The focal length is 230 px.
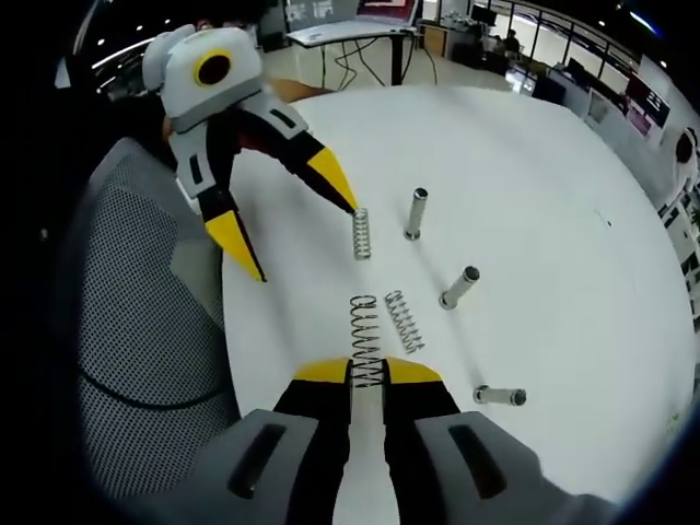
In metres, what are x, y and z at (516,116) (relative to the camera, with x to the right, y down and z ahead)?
(0.381, -0.345, 0.378)

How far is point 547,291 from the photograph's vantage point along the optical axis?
185mm

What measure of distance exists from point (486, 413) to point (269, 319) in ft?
0.676

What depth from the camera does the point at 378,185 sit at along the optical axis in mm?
263

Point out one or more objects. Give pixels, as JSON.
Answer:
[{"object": "gripped spring", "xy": [366, 328]}]

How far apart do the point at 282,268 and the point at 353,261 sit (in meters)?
0.069

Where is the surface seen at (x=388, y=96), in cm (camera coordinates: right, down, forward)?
(6.5, -34.7, 40.1)

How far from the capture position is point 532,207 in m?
0.241

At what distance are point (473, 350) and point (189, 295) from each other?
26.8 cm

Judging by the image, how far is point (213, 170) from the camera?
127 mm

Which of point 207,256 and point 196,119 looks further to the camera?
point 207,256

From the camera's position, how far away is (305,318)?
191 millimetres

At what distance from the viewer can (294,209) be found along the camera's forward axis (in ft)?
0.827

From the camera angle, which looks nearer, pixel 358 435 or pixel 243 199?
pixel 358 435

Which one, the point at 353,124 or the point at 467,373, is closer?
the point at 467,373

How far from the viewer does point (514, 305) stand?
0.182m

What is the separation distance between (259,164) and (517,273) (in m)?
0.364

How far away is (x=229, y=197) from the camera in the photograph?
12.9cm
